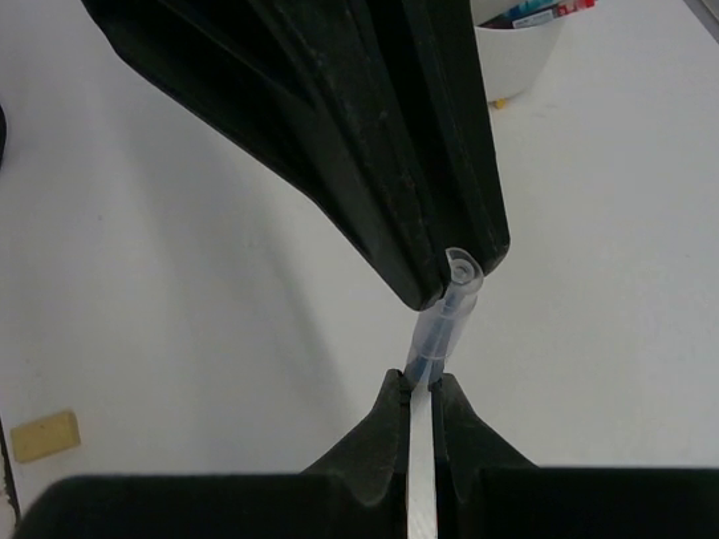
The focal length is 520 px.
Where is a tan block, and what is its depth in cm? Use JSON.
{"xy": [41, 438], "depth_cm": 32.1}
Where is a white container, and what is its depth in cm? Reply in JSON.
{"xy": [512, 55], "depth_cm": 40.1}
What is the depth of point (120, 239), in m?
0.38
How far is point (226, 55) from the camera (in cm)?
8.7
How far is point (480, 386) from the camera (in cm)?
37.2
